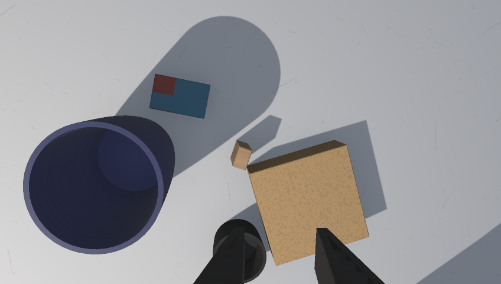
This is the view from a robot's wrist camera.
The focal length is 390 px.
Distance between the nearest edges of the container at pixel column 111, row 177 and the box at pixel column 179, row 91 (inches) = 0.4
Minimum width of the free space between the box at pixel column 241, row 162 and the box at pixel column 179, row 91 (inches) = 1.6
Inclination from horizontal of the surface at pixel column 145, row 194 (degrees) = 85
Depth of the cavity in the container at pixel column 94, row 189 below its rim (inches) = 5.5
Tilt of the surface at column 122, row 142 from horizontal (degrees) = 0
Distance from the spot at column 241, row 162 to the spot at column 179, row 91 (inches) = 3.8
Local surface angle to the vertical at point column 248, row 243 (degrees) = 90
